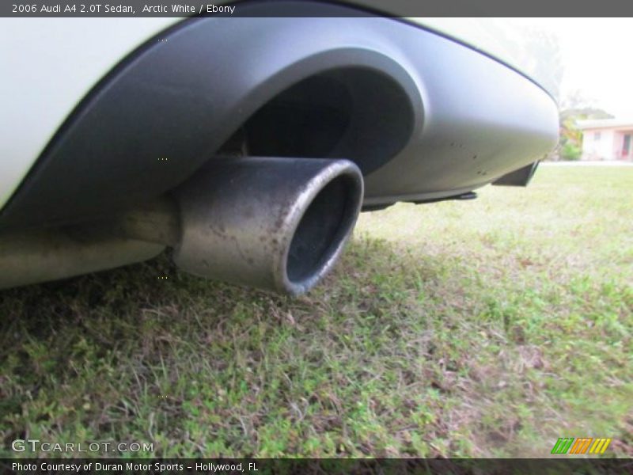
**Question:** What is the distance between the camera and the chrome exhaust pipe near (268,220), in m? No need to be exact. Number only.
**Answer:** 0.47

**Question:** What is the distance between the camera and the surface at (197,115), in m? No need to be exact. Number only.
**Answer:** 0.46

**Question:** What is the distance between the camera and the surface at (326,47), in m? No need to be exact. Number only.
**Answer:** 0.50

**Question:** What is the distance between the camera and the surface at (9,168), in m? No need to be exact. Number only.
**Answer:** 0.43

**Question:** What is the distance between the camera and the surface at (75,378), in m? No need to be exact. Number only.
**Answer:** 0.66

